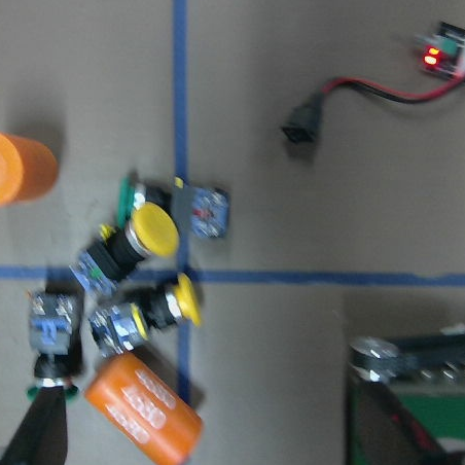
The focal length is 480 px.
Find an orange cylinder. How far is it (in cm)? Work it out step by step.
Position in the image: (124, 391)
Edge pixels: (125, 434), (168, 388)
Apparent size = sqrt((168 - 125)**2 + (434 - 388)**2) = 63 px
Actual size ~ 4.3 cm
Distance = focal length * actual size / apparent size = 480 * 4.3 / 63 = 32.8 cm
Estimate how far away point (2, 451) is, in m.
0.386
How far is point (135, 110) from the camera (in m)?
0.357
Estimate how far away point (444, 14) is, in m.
0.342
